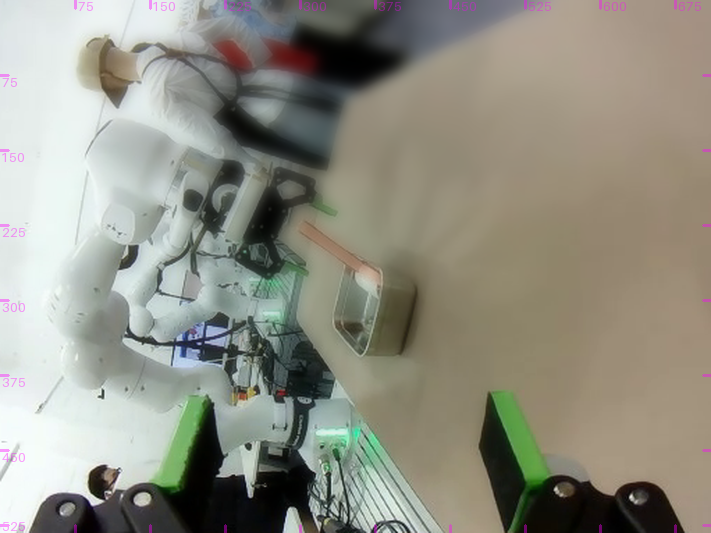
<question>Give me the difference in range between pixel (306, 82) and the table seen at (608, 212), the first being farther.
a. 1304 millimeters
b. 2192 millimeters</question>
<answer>a.</answer>
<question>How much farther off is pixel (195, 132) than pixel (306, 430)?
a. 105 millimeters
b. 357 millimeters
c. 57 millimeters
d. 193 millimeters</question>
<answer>b.</answer>
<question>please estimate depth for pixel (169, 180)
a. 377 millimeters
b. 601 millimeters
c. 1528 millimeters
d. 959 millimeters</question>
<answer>b.</answer>
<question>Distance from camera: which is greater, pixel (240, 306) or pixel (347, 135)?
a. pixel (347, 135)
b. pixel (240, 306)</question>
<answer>b.</answer>
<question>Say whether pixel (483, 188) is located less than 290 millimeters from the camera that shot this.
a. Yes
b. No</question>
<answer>b.</answer>
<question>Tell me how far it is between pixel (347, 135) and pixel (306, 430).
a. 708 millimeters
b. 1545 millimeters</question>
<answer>a.</answer>
